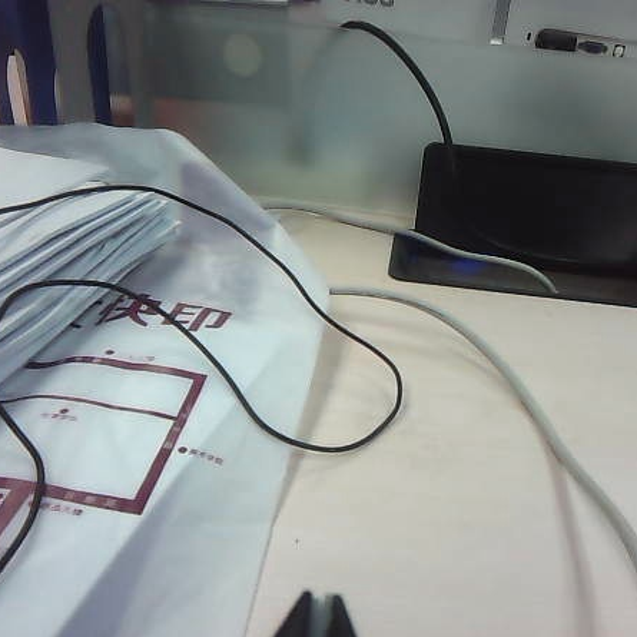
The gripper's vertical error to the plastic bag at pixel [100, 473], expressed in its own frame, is 10.9 cm down.
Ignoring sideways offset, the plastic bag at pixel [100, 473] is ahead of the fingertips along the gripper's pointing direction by 15.9 cm.
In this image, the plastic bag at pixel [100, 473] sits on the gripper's left.
